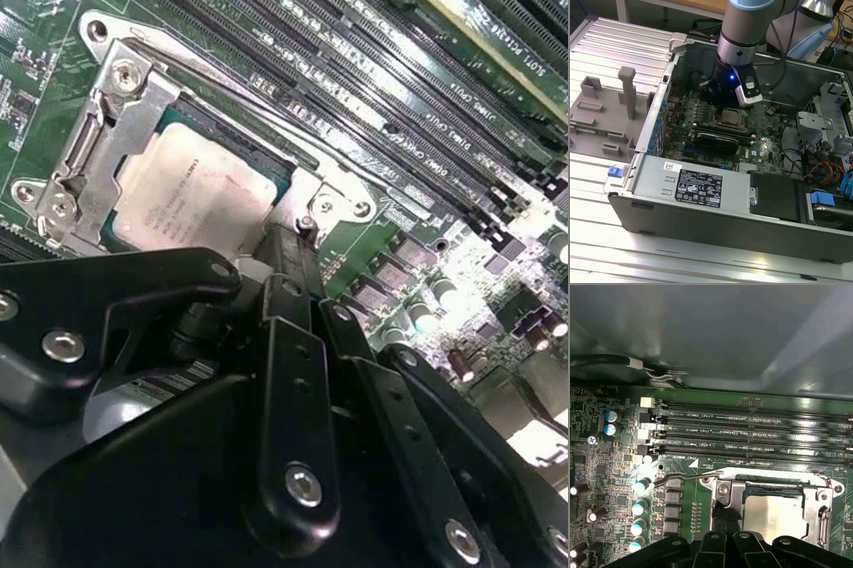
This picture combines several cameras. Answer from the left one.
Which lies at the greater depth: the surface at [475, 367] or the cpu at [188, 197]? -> The surface at [475, 367] is the farther one.
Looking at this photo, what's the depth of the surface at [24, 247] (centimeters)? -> I'd say 15.3 centimeters.
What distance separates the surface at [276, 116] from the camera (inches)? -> Roughly 5.5 inches from the viewpoint.
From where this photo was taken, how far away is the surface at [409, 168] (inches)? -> The camera is 5.9 inches from the surface at [409, 168].
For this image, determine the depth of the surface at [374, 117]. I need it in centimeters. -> It's roughly 14.1 centimeters from the lens.
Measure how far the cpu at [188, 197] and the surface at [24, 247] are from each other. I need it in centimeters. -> About 6.1 centimeters.
